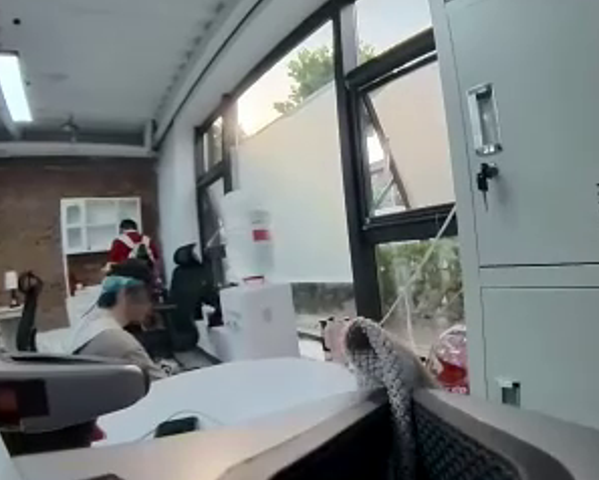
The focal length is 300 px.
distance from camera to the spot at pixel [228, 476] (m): 0.054
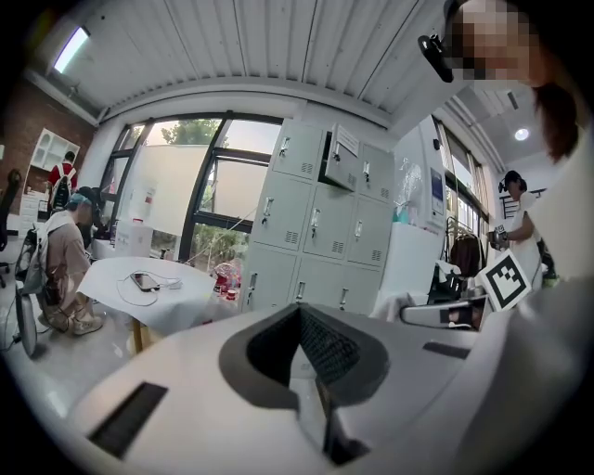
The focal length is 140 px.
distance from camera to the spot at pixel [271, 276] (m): 0.805
